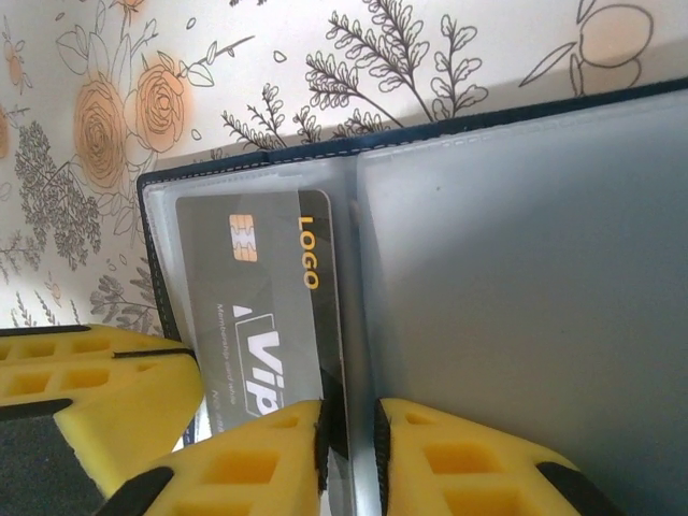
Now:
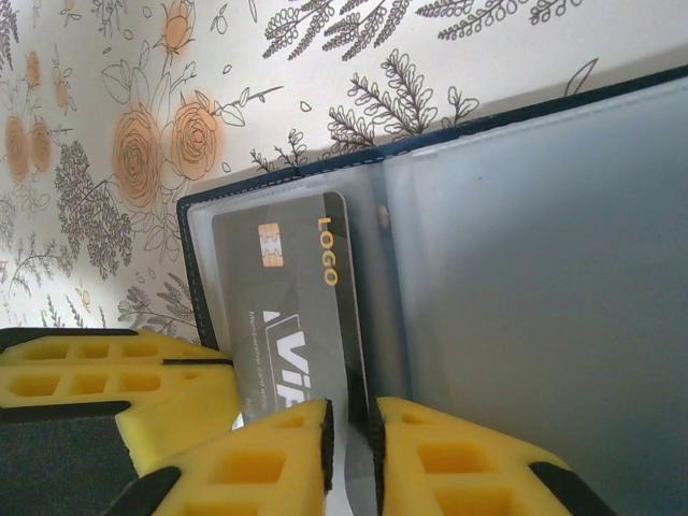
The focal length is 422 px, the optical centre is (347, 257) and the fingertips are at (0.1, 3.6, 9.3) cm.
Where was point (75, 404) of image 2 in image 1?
[12, 406]
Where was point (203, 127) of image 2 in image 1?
[169, 92]
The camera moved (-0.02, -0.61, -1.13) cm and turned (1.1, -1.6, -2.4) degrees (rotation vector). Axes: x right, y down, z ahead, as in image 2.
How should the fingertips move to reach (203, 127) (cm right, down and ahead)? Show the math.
In image 1: (169, 92)
Lens distortion: small
With the camera's turn undone = (169, 92) rotated by (-1.1, 1.6, 2.4) degrees = (191, 96)
Shift in y = 96 - 127 = -31 px
Pixels from centre = 96 - 257 = -161 px
Depth = (focal length * move down - pixels from centre * move ahead) / shift = (422 * (-0.61) - (-161) * (-1.13)) / (-31) = (-257.42 - 181.93) / (-31) = -439.35 / (-31) = 14.2 cm
Right of the camera = (x - centre x) * depth / focal length = (203 - 347) * 14.2 / 422 = -4.8 cm
Down from the camera = (y - centre y) * depth / focal length = (127 - 257) * 14.2 / 422 = -4.4 cm
From the fingertips = (right, down, depth) - fingertips = (-4.8, -4.4, 14.2) - (0.1, 3.6, 9.3) = (-4.9, -8.0, 4.9) cm
Between the fingers? no
